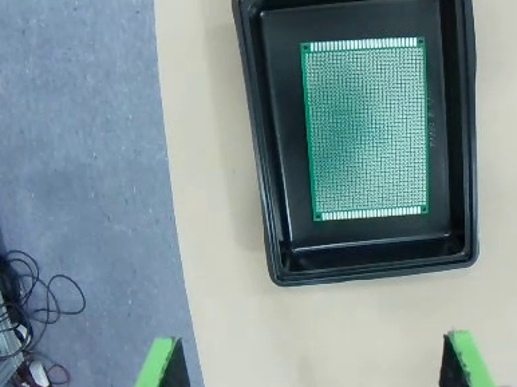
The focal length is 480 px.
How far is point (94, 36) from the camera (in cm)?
112.1
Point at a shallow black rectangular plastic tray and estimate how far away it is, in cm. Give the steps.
Pixel: (281, 15)
Endpoints: (253, 136), (473, 115)
Size in the image = sqrt((473 - 253)^2 + (136 - 115)^2) = 221 px
Physical size ≈ 13.4 cm
Depth = focal length * physical size / size in the image = 480 * 13.4 / 221 = 29.1 cm
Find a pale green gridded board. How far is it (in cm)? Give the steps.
Pixel: (364, 86)
Endpoints: (362, 40), (372, 217)
Size in the image = sqrt((372 - 362)^2 + (217 - 40)^2) = 177 px
Physical size ≈ 11.9 cm
Depth = focal length * physical size / size in the image = 480 * 11.9 / 177 = 32.3 cm
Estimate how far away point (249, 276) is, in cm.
35.0
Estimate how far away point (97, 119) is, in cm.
119.2
